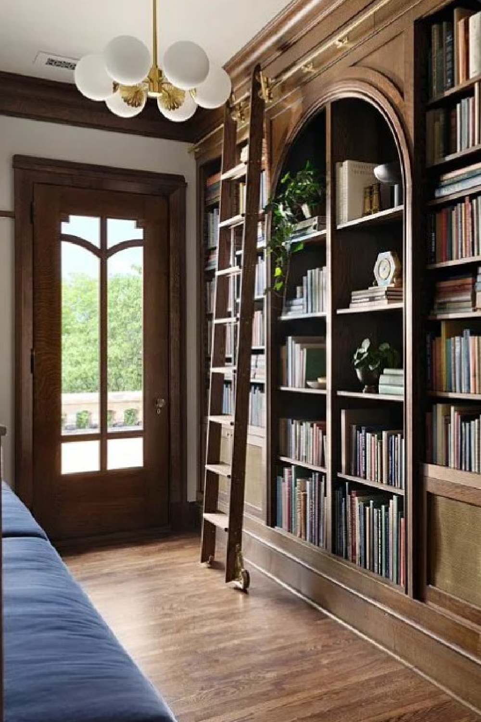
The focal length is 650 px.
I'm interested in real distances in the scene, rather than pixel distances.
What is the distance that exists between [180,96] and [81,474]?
2.56 m

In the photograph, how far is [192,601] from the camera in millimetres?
3242

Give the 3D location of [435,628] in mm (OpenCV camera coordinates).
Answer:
(749, 1029, 2488)

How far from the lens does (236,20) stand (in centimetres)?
334

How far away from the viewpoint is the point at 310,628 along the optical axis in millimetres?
2938

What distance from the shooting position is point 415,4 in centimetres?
260

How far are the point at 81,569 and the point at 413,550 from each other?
202 cm

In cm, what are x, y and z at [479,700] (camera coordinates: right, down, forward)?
(84, 120, 228)

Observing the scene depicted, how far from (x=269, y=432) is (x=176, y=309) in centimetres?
136

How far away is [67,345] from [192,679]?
2.41 m

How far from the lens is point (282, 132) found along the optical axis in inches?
139

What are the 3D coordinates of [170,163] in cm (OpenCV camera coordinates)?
(-50, -139, 457)

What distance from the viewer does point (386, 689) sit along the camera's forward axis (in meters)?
2.42

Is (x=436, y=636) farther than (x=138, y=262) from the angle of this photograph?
No

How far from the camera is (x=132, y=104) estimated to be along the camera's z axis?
2713mm

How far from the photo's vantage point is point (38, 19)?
3.32 m

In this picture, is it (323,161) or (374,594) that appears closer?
(374,594)

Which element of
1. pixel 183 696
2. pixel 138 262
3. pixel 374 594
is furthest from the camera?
pixel 138 262

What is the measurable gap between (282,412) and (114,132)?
7.36 ft

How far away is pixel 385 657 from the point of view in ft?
8.75

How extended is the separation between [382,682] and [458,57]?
2.40 meters

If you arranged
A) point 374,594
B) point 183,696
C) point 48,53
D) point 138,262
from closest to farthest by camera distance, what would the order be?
point 183,696 < point 374,594 < point 48,53 < point 138,262

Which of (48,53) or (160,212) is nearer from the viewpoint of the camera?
(48,53)
